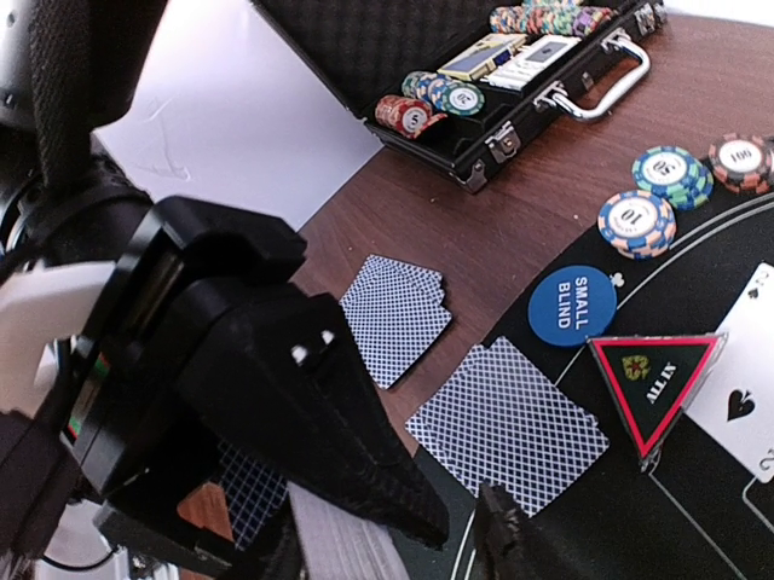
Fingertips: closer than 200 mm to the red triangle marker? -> yes
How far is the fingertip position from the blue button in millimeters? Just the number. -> 147
